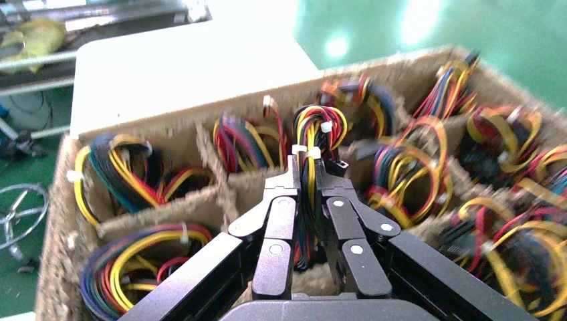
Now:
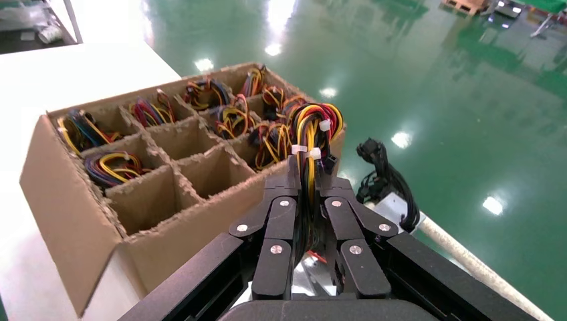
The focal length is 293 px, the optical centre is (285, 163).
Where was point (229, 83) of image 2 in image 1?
[398, 89]
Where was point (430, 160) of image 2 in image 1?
out of view
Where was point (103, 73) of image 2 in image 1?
[226, 56]
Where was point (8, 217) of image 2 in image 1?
hidden
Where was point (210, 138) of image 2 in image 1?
hidden
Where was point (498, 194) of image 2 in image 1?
out of view
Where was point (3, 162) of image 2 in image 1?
hidden
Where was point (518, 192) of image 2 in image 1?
out of view
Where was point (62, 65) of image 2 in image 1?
[187, 46]
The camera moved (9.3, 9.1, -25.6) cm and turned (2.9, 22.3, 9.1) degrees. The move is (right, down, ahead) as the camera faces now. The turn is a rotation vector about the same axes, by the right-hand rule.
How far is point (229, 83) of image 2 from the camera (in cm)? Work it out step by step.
Same point in image 1: (398, 89)
Lens distortion: small
Without the rotation = (398, 89) rotated by (-2.9, -22.3, -9.1) degrees = (268, 102)
Parallax in x = 268 - 229 = 39 px
Pixels from centre = 268 - 285 = -17 px
Depth = (focal length × move right - pixels from centre × move ahead) / parallax = (293 × 9.3 - (-17) × (-25.6)) / 39 = (2724.9 - 435.2) / 39 = 2289.7 / 39 = 58.7 cm
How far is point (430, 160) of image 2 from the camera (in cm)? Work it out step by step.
Same point in image 1: out of view, so can't triangulate
Depth by eye ≈ 197.2 cm
